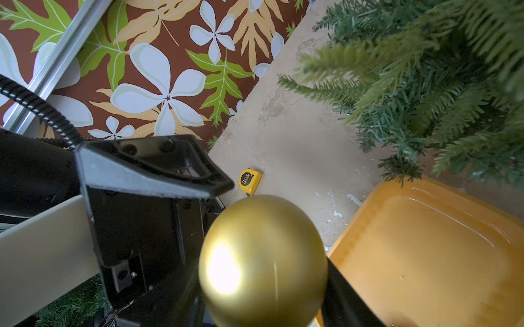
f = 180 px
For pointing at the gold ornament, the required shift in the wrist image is up.
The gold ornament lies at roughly 6.4 centimeters from the camera.
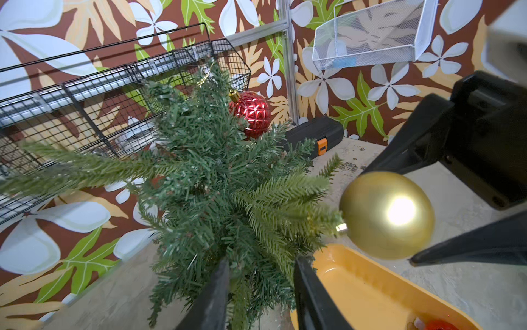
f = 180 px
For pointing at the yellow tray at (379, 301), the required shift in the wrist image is down.
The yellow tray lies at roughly 32.9 centimeters from the camera.
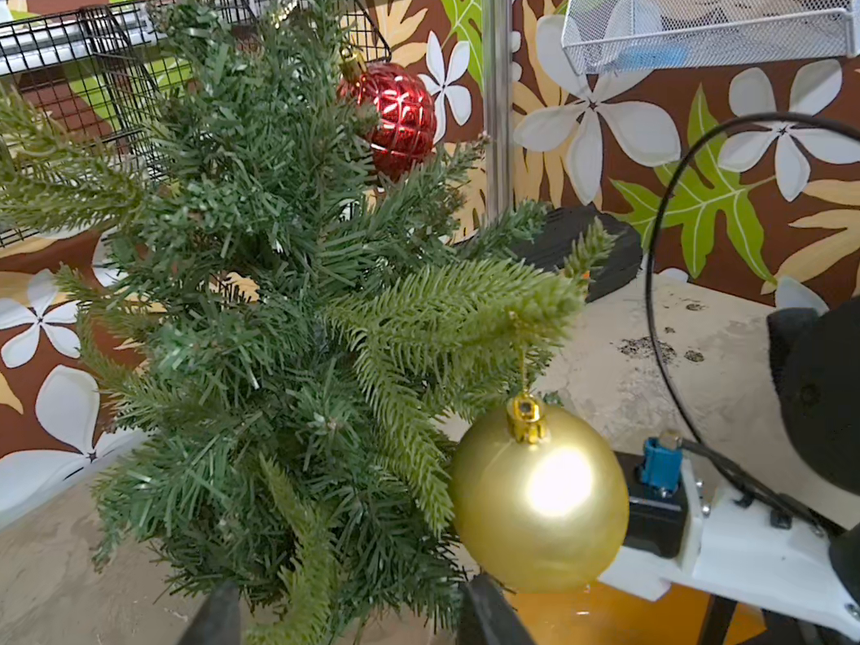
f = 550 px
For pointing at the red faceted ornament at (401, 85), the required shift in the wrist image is up.
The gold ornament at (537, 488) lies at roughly 16.4 centimeters from the camera.
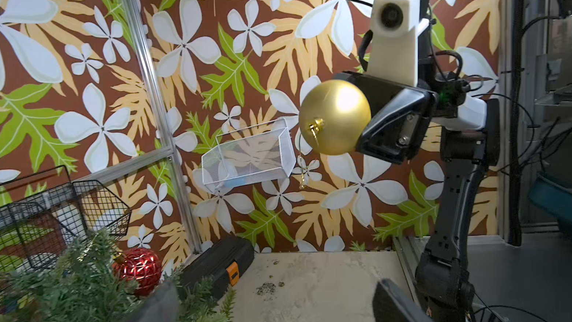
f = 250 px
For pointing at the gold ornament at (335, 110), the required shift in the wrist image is up.
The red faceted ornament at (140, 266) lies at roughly 27.5 centimeters from the camera.
